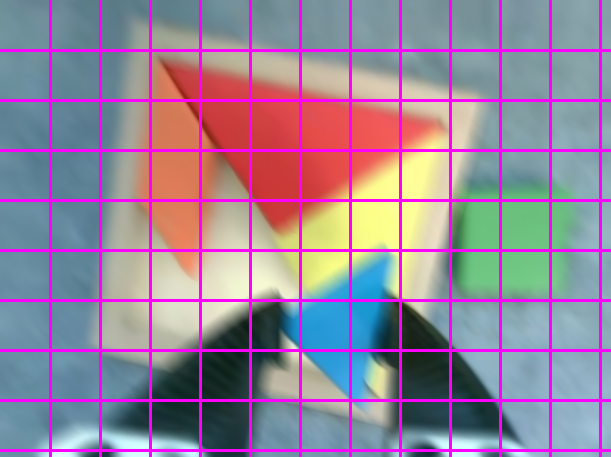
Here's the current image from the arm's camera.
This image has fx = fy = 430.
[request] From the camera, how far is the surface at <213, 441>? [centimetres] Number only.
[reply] 7.6
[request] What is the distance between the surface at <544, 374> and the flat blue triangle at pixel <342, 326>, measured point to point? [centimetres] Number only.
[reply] 10.0
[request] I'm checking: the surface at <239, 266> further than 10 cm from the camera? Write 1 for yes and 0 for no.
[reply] 1
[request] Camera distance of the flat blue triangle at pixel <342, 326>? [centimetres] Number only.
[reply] 11.3
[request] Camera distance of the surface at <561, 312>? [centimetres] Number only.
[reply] 15.9
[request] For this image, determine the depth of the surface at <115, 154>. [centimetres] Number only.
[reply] 16.8
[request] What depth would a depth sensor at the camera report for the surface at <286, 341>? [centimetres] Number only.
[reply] 17.1
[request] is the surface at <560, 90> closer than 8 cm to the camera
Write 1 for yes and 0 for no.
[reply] 0
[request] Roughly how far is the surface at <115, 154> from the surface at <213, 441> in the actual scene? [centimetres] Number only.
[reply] 12.6
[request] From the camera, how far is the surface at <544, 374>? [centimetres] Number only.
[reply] 16.3
